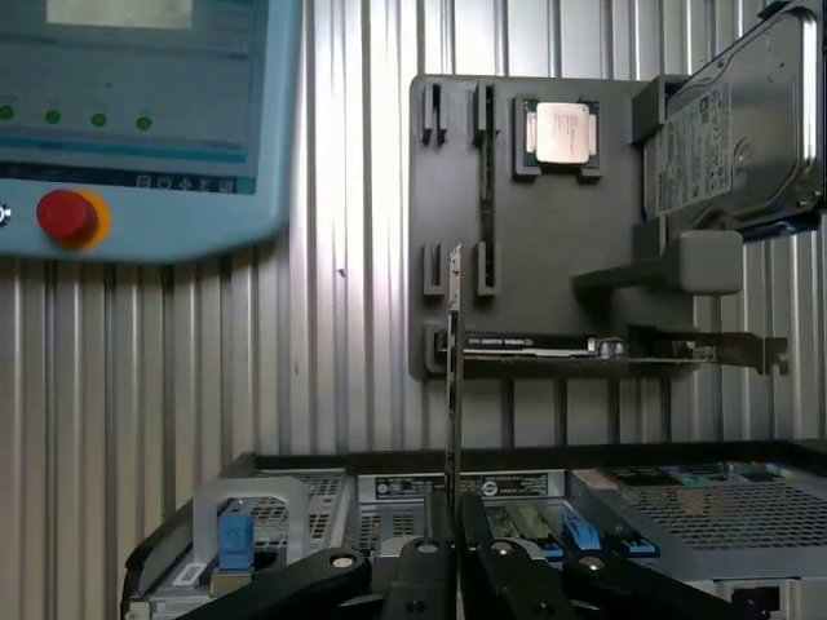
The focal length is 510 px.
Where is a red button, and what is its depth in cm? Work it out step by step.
Location: (67, 216)
Edge pixels: (67, 190), (67, 240)
Apparent span = 240 - 190 = 50 px
Actual span: about 3.0 cm
Distance from the camera = focal length * actual span / apparent span = 510 * 3.0 / 50 = 30.6 cm
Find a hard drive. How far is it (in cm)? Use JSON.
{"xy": [737, 151], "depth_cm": 26.5}
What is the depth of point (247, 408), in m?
0.357
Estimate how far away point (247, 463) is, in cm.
34.2
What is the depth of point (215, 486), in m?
0.224
